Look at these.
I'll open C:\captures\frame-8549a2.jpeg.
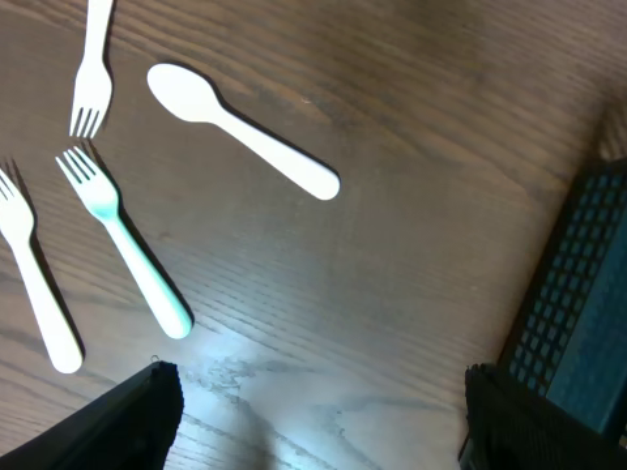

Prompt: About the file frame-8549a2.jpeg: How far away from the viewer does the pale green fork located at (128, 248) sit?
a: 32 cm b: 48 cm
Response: a

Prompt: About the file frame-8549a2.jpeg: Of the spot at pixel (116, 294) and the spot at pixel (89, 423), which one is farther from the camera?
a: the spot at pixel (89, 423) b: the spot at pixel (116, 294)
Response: b

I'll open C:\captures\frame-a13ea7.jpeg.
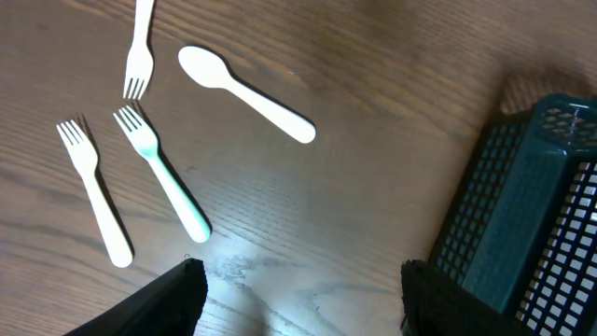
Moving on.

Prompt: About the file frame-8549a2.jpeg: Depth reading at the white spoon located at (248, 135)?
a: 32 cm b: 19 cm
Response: a

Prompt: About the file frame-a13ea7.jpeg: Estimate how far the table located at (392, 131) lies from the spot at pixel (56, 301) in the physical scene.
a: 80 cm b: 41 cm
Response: b

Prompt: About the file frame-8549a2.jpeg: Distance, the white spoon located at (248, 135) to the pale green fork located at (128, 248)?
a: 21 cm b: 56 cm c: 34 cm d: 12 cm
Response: d

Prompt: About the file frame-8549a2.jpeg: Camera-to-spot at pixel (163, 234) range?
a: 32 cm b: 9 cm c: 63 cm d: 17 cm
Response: a

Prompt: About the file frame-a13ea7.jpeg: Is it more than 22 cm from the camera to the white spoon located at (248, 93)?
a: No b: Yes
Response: b

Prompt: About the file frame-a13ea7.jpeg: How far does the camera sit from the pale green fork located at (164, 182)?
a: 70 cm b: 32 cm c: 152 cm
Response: b

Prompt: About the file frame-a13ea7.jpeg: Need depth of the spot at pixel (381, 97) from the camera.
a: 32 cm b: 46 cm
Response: a

